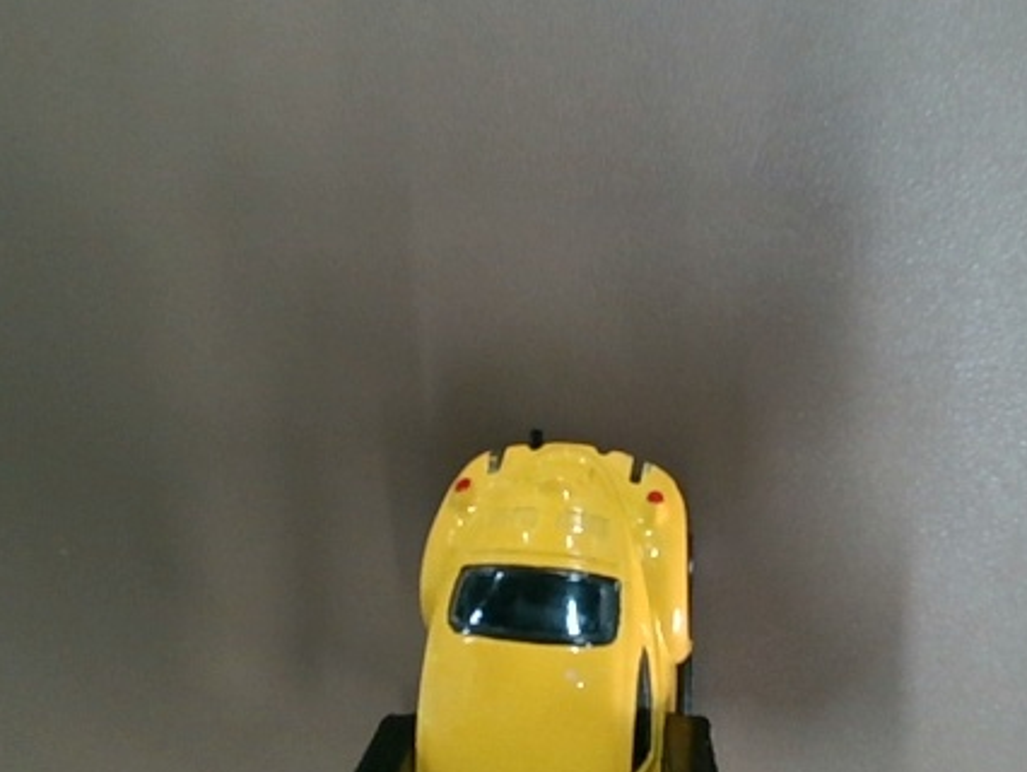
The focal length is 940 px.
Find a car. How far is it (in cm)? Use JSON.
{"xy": [558, 541], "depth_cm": 14.1}
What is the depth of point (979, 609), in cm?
16.1
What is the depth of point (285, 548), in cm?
18.0
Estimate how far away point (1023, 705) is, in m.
0.162
